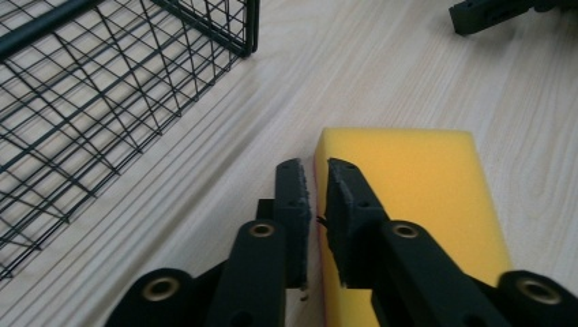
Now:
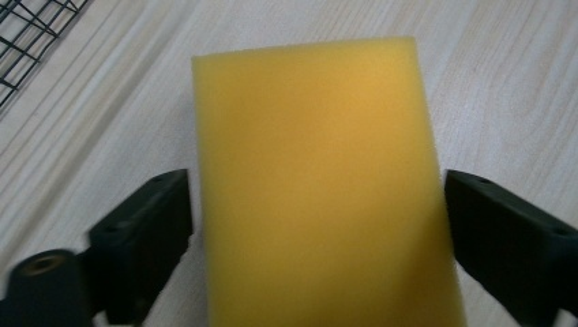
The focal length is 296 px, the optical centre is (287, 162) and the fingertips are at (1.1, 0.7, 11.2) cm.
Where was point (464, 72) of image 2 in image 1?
[490, 161]
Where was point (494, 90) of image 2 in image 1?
[513, 176]
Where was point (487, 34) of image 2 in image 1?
[503, 135]
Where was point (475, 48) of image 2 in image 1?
[496, 144]
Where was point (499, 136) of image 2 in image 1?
[522, 210]
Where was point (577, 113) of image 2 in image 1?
[574, 198]
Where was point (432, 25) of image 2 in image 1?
[465, 125]
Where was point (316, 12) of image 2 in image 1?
[384, 106]
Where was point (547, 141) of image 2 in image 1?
[557, 217]
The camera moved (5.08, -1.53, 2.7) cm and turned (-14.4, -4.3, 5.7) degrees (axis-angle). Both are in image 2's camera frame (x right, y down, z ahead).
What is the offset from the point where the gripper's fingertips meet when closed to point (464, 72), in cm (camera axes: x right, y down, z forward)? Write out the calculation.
Match in image 1: (490, 161)
Lens distortion: small
With the camera's turn undone = (490, 161) rotated by (14.4, 4.3, -5.7) degrees = (529, 59)
Disparity in x = 529 - 464 = 65 px
Pixels from centre = 529 - 287 = 242 px
Depth = (focal length * move right - pixels from centre * move ahead) / disparity = (296 * 5.08 - 242 * 2.7) / 65 = (1503.68 - 653.4) / 65 = 850.28 / 65 = 13.1 cm
Right of the camera = (x - centre x) * depth / focal length = (464 - 287) * 13.1 / 296 = 7.8 cm
Down from the camera = (y - centre y) * depth / focal length = (72 - 162) * 13.1 / 296 = -4.0 cm
From the fingertips = (right, down, depth) - fingertips = (7.8, -4.0, 13.1) - (1.1, 0.7, 11.2) = (6.7, -4.7, 1.9) cm
If I closed now, would that point be between the fingertips? no
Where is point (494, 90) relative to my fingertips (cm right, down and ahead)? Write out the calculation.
Match in image 1: (513, 176)
Lens distortion: small
With the camera's turn undone = (513, 176) rotated by (14.4, 4.3, -5.7) degrees = (555, 73)
Disparity in x = 555 - 494 = 61 px
Pixels from centre = 555 - 287 = 268 px
Depth = (focal length * move right - pixels from centre * move ahead) / disparity = (296 * 5.08 - 268 * 2.7) / 61 = (1503.68 - 723.6) / 61 = 780.08 / 61 = 12.8 cm
Right of the camera = (x - centre x) * depth / focal length = (494 - 287) * 12.8 / 296 = 9.0 cm
Down from the camera = (y - centre y) * depth / focal length = (90 - 162) * 12.8 / 296 = -3.1 cm
From the fingertips = (right, down, depth) - fingertips = (9.0, -3.1, 12.8) - (1.1, 0.7, 11.2) = (7.9, -3.8, 1.6) cm
If I closed now, would that point be between the fingertips? no
